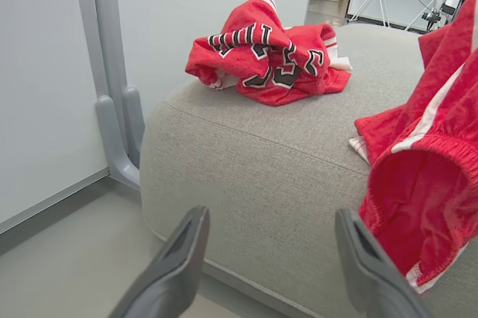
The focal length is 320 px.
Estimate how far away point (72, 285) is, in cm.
50.7
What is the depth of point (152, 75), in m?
0.669
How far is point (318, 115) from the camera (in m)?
0.367
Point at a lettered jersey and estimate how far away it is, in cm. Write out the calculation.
Pixel: (266, 59)
Edges: (220, 32), (342, 91)
Apparent span = √((342 − 220)² + (91 − 32)²) = 136 px
Real span ≈ 16.5 cm
Depth = focal length × real span / apparent span = 320 × 16.5 / 136 = 38.8 cm
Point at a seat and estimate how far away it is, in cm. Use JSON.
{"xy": [269, 166], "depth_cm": 34.8}
